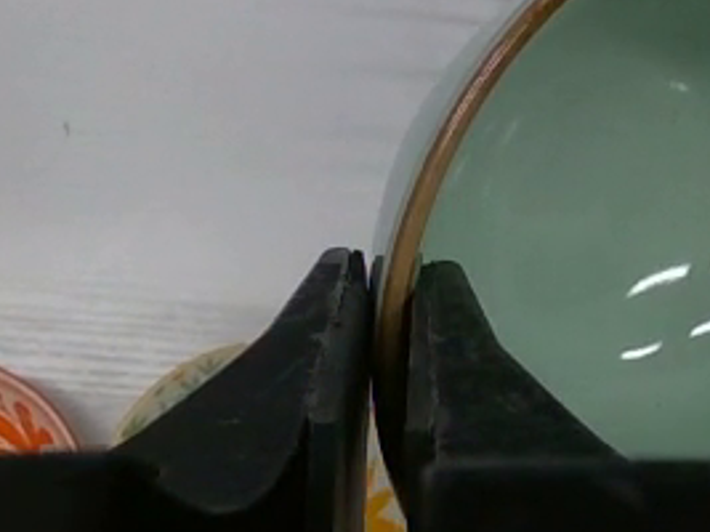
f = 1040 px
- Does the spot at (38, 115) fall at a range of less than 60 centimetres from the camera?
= Yes.
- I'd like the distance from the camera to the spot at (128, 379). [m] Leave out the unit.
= 0.449
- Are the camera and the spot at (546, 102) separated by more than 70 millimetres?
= Yes.
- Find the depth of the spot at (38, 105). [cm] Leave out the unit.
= 46.4
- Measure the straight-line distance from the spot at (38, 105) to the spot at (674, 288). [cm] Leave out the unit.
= 34.4
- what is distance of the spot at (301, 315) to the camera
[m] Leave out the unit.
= 0.118
